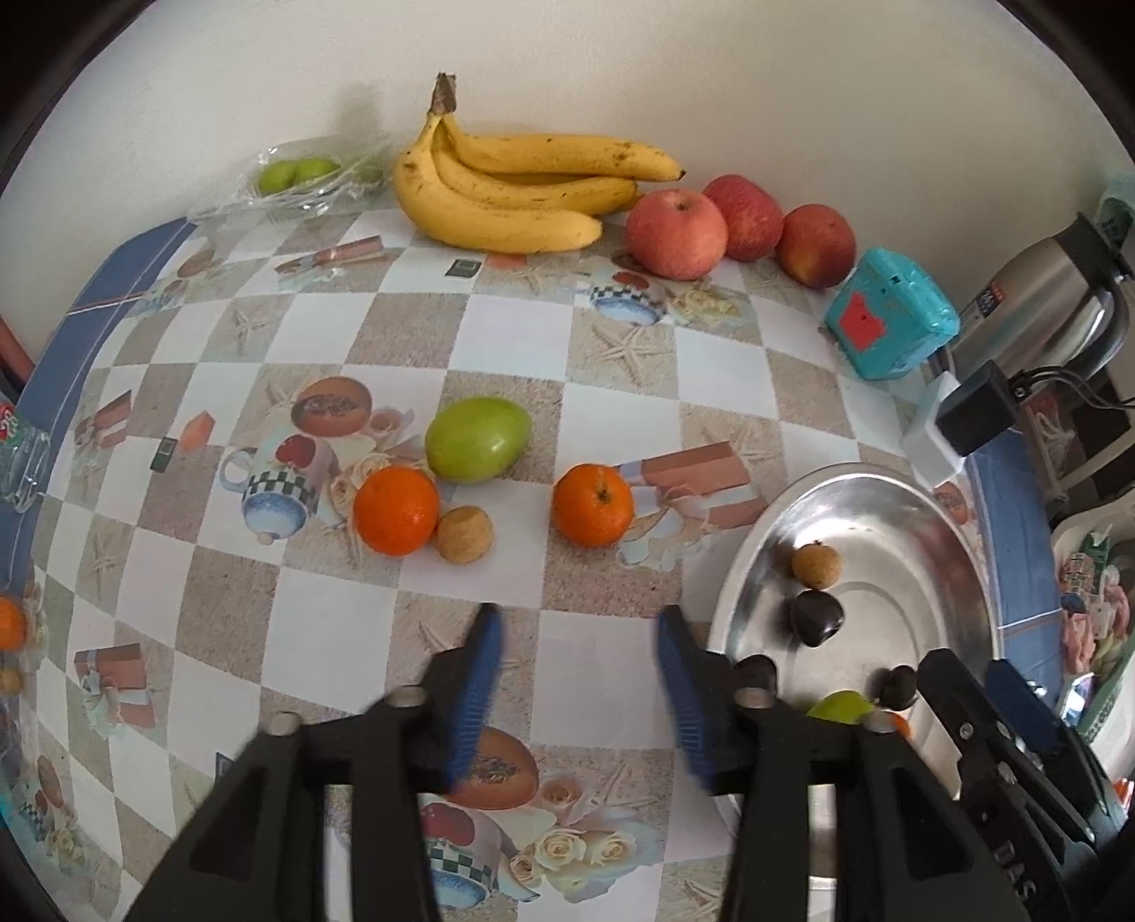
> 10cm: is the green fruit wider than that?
No
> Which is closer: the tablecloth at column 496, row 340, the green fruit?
The green fruit
